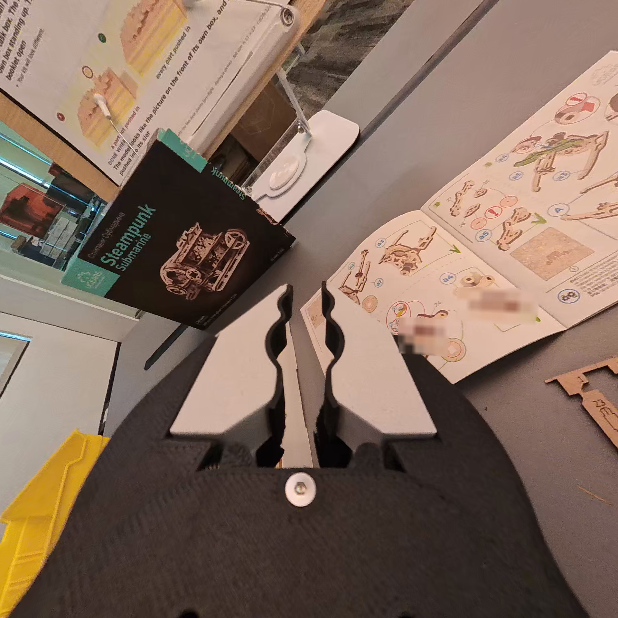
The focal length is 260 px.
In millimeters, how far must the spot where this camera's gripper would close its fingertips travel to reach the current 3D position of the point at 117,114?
293

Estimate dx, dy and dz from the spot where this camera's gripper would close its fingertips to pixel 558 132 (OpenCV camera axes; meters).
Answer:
(0.176, -0.109, 0.029)

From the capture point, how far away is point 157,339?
49.9cm

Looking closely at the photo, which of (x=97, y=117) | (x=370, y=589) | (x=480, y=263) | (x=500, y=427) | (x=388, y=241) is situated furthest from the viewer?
(x=97, y=117)

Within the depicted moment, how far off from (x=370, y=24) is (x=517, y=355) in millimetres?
3089

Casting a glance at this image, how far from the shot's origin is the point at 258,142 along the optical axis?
2366mm

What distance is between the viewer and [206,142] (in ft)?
0.90

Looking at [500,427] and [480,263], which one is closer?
[500,427]

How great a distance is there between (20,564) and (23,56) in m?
0.54

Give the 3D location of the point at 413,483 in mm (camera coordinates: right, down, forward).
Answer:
(21, 34, 51)

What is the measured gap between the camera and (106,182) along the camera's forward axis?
297 mm

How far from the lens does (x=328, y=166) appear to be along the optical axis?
0.35 metres

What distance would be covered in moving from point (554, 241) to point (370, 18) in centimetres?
315.9

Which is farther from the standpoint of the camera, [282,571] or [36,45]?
[36,45]

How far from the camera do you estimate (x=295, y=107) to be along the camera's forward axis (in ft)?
1.15

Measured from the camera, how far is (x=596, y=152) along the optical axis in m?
0.16

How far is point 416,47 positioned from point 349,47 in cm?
269.5

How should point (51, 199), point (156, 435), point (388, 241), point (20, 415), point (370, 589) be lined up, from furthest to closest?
point (51, 199), point (20, 415), point (388, 241), point (156, 435), point (370, 589)

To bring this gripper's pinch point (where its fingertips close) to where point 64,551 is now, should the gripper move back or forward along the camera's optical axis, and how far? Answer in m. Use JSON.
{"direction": "back", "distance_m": 0.107}

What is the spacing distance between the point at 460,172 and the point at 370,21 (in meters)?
3.01

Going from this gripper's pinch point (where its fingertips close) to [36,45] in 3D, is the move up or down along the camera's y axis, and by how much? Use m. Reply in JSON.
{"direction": "up", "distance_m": 0.227}

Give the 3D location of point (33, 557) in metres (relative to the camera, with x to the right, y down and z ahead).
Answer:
(-0.334, 0.302, 0.315)

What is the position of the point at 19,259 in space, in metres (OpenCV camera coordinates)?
(-2.788, -0.476, 2.497)

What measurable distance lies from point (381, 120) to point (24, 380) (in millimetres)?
3272

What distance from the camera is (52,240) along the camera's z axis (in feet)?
8.93

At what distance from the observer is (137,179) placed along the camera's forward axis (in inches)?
9.07
